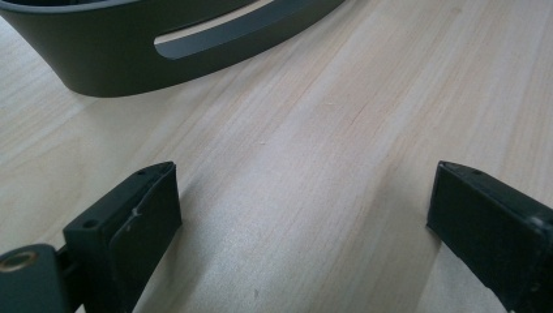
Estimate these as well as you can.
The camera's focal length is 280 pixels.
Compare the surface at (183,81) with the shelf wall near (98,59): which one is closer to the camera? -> The shelf wall near (98,59) is closest.
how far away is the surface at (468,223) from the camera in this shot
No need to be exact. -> Its depth is about 7 cm.
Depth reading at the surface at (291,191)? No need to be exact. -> It's about 11 cm away.
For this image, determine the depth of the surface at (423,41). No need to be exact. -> Maybe 14 cm.
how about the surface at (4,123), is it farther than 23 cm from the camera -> nope
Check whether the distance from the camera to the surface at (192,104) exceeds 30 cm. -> nope
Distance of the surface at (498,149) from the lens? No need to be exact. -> Somewhere near 11 cm.
